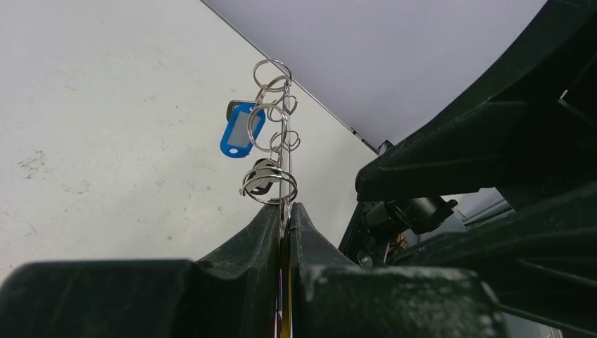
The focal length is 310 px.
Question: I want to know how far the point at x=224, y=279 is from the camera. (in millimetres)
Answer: 41 millimetres

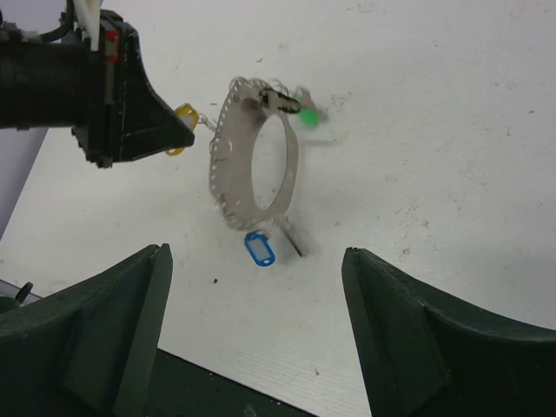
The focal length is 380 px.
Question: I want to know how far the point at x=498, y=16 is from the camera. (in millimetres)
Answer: 423 millimetres

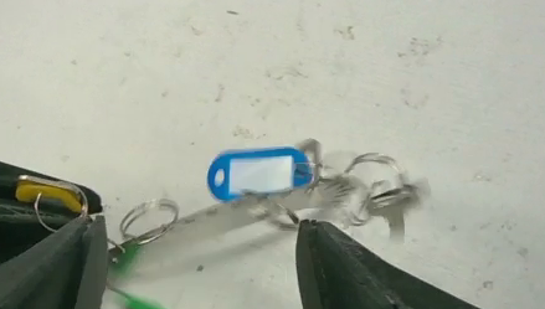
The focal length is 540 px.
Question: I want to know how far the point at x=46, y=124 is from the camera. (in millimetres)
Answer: 578 millimetres

